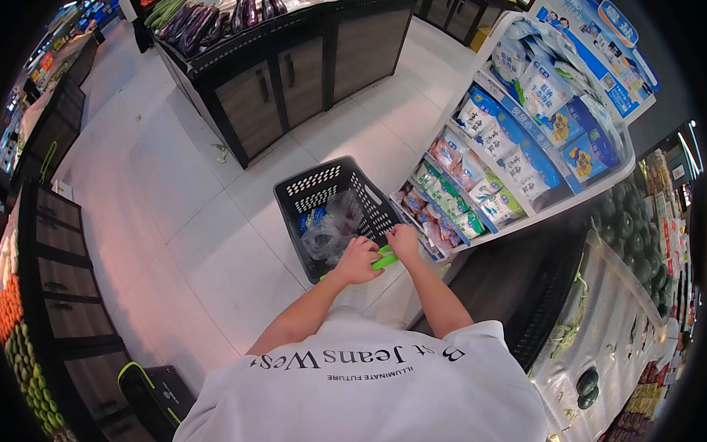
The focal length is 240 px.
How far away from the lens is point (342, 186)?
1260 mm

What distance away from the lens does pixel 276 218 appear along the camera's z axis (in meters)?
1.43

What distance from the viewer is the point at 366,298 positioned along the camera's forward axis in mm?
1361

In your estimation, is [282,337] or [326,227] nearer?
[282,337]

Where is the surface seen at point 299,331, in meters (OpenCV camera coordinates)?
(-0.085, 0.173, 0.339)

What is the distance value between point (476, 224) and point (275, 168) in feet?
4.13

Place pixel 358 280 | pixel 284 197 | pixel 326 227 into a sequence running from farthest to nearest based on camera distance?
pixel 326 227 → pixel 284 197 → pixel 358 280

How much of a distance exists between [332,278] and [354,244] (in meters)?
0.11

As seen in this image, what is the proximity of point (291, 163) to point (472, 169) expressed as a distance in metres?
1.14

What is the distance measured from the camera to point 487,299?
2.977 ft

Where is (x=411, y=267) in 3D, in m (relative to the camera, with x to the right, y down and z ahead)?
(0.122, 0.097, 0.481)

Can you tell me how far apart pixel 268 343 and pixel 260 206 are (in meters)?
1.22

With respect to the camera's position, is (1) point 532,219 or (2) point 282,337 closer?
(2) point 282,337

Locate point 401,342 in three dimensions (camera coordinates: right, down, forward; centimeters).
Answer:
(6.4, 15.8, 27.9)

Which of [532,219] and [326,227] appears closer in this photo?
[532,219]

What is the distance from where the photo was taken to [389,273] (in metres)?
1.40

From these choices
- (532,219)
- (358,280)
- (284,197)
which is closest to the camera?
(358,280)

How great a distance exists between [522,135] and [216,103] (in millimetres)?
1280

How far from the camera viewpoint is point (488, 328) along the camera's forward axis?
0.29 meters

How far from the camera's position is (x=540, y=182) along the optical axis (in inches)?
23.71

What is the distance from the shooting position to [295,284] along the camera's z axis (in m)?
1.35

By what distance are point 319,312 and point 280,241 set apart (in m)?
1.05

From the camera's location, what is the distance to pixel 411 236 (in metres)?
0.55
